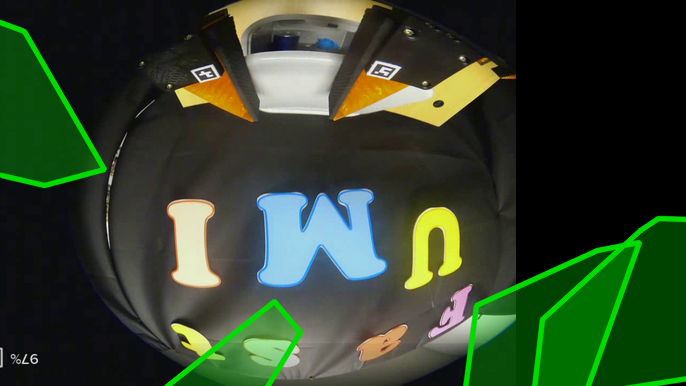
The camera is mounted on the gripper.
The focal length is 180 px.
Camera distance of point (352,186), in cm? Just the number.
42.6
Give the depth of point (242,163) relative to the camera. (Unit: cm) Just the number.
50.5
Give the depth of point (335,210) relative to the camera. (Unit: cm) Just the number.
41.5
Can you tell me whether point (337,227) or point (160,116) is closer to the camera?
point (337,227)
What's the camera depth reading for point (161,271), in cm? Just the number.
44.4
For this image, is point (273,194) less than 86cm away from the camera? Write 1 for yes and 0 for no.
1
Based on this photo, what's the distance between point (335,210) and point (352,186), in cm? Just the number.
9.6
